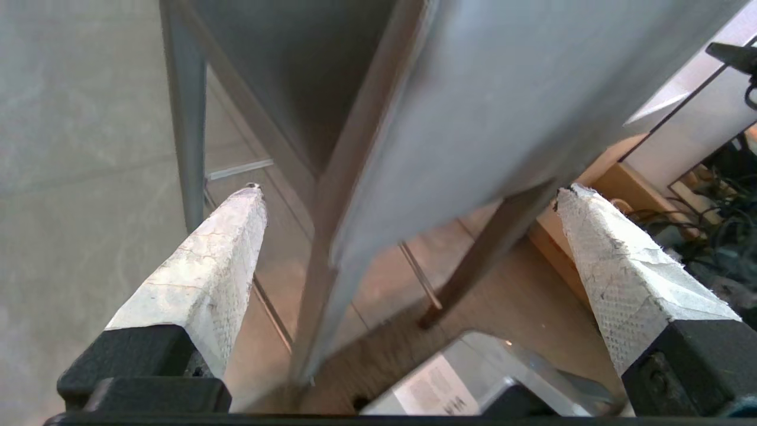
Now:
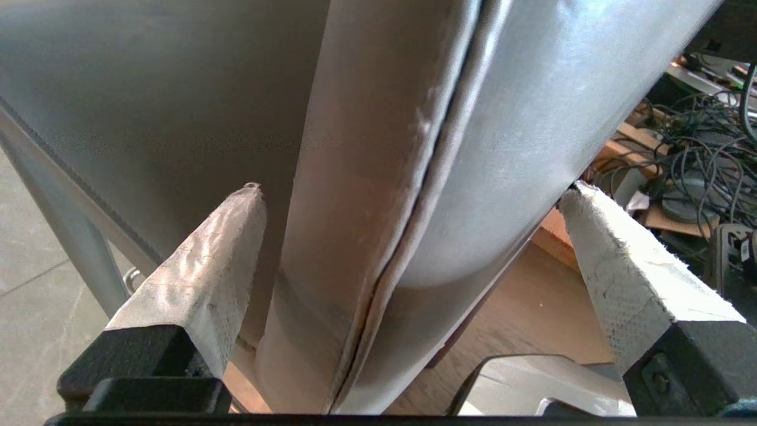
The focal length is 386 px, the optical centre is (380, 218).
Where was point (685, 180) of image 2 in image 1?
[720, 249]
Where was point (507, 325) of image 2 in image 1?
[504, 330]
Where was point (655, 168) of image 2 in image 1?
[697, 232]
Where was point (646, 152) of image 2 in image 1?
[691, 215]
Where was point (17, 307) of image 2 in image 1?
[118, 177]
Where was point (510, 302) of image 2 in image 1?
[514, 311]
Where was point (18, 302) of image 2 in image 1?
[120, 173]
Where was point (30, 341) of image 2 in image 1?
[121, 204]
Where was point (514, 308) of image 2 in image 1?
[516, 318]
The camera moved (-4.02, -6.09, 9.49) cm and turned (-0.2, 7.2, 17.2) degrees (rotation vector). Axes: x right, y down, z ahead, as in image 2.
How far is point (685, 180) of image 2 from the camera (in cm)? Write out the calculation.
Match in image 1: (720, 249)
Lens distortion: small
Corrected for the turn = (720, 249) rotated by (0.2, -7.2, -17.2) degrees = (637, 159)
Shift in x = 637 - 685 = -48 px
Pixels from centre = 637 - 380 = 257 px
Depth = (focal length × move right - pixels from centre × move ahead) / shift = (386 × (-4.02) - 257 × 9.49) / (-48) = (-1551.72 - 2438.93) / (-48) = -3990.65 / (-48) = 83.1 cm
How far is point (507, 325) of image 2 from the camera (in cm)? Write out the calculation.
Match in image 1: (504, 330)
Lens distortion: small
Corrected for the turn = (504, 330) rotated by (0.2, -7.2, -17.2) degrees = (479, 291)
Shift in y = 291 - 325 = -34 px
Pixels from centre = 291 - 218 = 73 px
Depth = (focal length × move down - pixels from centre × move ahead) / shift = (386 × (-6.09) - 73 × 9.49) / (-34) = (-2350.74 - 692.77) / (-34) = -3043.51 / (-34) = 89.5 cm
